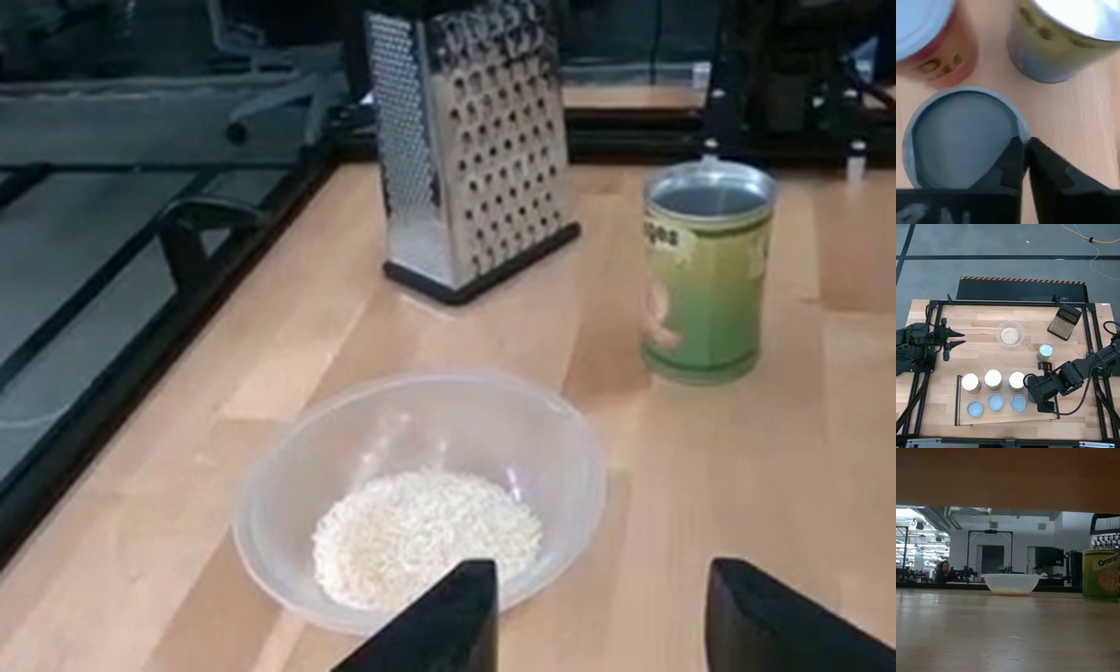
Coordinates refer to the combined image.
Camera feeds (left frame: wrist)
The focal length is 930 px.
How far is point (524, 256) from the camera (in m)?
0.623
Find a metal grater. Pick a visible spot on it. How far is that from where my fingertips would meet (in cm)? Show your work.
Where the fingertips would meet: at (599, 595), depth ≈ 11.0 cm
Metal grater: at (470, 137), depth ≈ 55.2 cm
Ahead = object depth - fingertip depth = 55.2 - 11.0 = 44.2 cm
Right of the fingertips ≈ -3.5 cm
Down from the fingertips ≈ -19.5 cm
Total distance = √(ahead² + right² + down²) = √(44.2² + (-3.5)² + (-19.5)²) = 48.4 cm
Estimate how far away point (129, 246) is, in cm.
264.3
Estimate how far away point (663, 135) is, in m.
0.740
